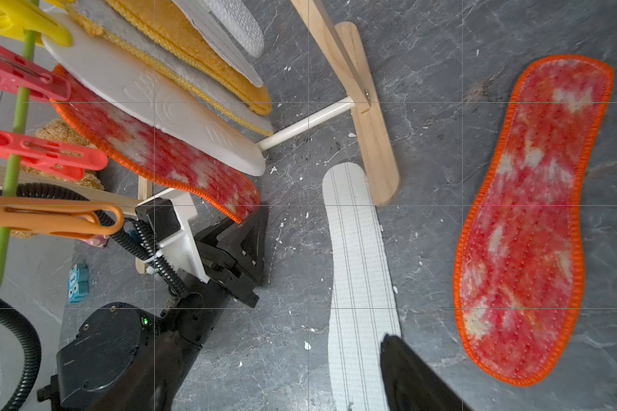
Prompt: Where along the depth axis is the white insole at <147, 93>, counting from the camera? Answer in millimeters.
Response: The z-distance from the camera to the white insole at <147, 93> is 191 millimeters.

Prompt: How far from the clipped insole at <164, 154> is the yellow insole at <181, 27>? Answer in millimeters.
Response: Between the yellow insole at <181, 27> and the clipped insole at <164, 154>, the distance is 120 millimeters.

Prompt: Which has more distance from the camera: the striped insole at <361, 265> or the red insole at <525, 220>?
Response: Between the red insole at <525, 220> and the striped insole at <361, 265>, the object deeper in the scene is the striped insole.

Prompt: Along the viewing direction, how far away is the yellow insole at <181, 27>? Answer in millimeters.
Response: The distance from the camera to the yellow insole at <181, 27> is 241 millimeters.

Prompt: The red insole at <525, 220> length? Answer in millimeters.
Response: The true length of the red insole at <525, 220>, not its pixel size, is 248 millimeters.

